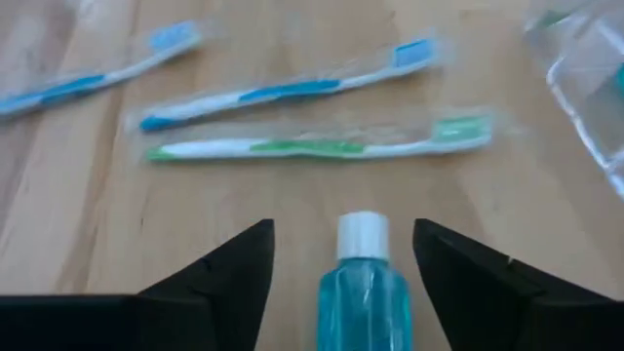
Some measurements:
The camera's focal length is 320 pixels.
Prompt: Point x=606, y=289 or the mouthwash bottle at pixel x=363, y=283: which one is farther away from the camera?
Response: point x=606, y=289

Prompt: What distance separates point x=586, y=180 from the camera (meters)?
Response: 0.160

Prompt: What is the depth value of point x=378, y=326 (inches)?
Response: 4.1

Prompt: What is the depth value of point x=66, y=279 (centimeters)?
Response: 14.4

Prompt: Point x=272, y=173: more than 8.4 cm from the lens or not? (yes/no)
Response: yes

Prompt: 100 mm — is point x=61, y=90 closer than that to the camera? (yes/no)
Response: no

